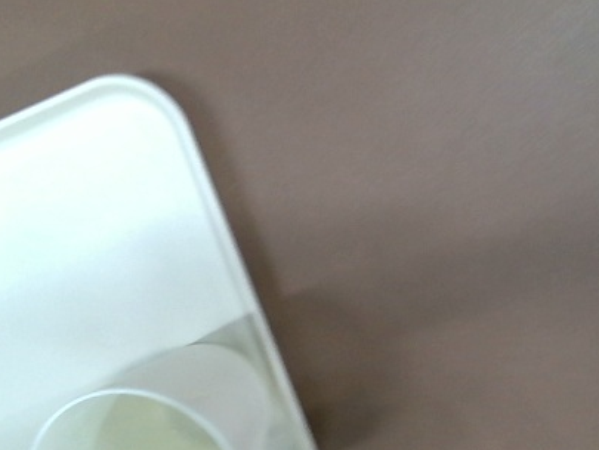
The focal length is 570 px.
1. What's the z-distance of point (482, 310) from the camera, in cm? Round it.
25 cm or so.
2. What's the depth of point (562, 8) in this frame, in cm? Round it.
Somewhere near 23 cm.
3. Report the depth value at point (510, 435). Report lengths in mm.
Depth: 250 mm.
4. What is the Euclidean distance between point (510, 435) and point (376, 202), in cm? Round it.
12 cm or so.
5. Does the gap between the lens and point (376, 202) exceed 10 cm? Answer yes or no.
Yes.
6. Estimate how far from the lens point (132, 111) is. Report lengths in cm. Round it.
I'd say 26 cm.
